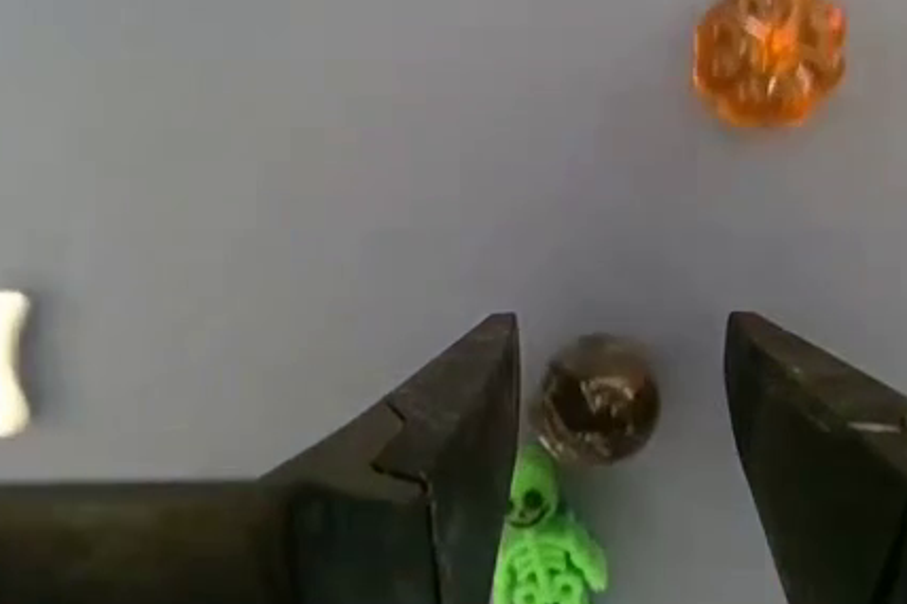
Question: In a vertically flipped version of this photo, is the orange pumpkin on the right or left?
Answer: right

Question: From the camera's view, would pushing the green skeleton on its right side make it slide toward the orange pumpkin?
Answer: no

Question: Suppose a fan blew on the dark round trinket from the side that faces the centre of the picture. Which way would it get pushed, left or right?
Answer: right

